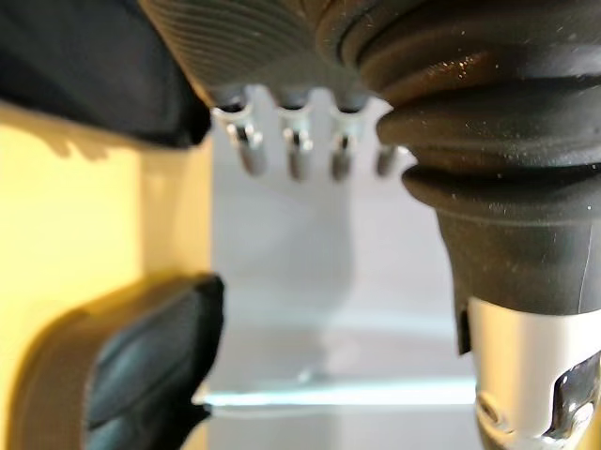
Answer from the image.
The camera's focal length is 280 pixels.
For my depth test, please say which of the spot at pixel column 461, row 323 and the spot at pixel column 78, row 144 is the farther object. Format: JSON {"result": "spot at pixel column 78, row 144"}
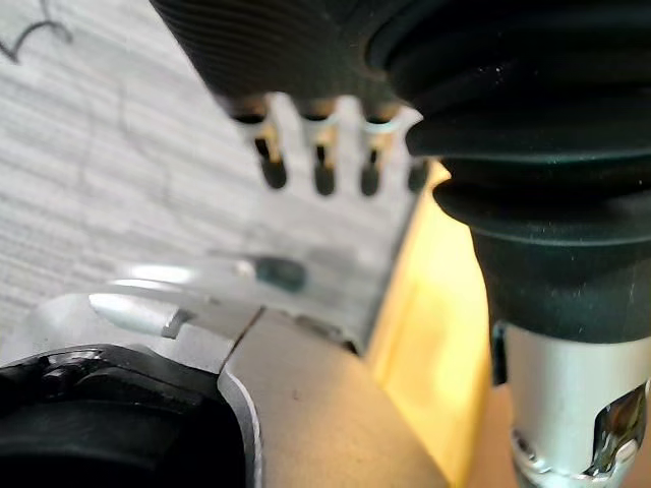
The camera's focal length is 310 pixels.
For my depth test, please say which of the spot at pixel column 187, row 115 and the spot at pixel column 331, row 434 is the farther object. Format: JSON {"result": "spot at pixel column 187, row 115"}
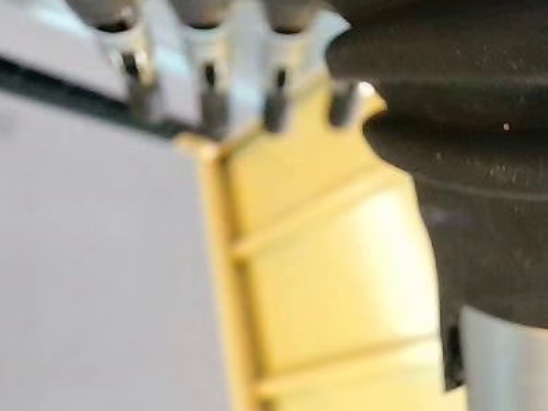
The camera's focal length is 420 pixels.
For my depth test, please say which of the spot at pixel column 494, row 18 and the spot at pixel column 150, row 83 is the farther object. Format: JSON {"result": "spot at pixel column 150, row 83"}
